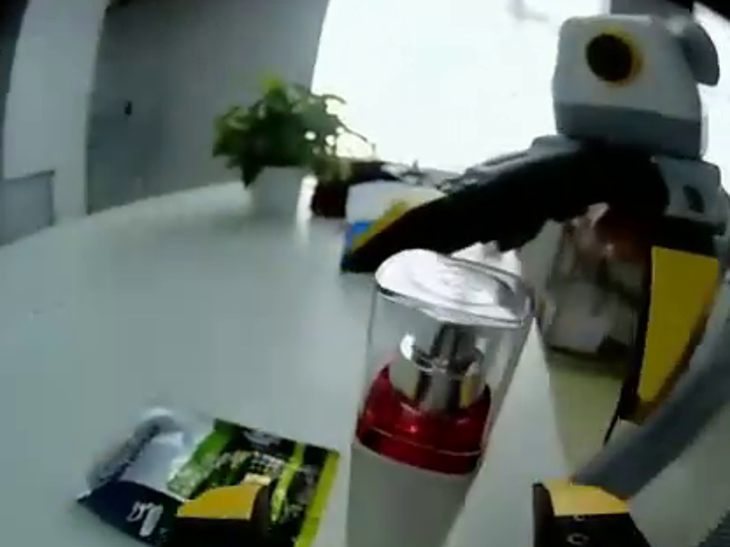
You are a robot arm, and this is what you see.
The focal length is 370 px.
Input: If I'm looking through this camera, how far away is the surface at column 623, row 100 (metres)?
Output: 0.119 m
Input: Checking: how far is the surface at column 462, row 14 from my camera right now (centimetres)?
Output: 181.2 cm
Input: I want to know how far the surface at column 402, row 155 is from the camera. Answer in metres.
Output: 2.163 m
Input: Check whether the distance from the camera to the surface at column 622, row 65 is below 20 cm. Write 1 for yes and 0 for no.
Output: 1
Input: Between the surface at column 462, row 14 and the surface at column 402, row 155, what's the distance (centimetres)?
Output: 100.9 cm
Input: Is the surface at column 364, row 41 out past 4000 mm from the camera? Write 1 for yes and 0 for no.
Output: 0
